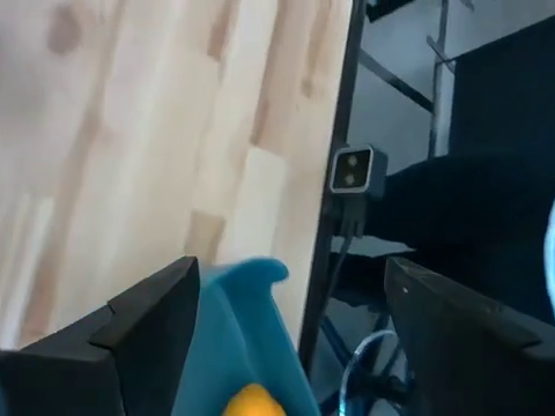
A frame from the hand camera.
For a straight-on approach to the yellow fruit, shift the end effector 1.9 centimeters left and 17.6 centimeters down.
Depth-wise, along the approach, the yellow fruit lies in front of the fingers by 12.6 centimeters.
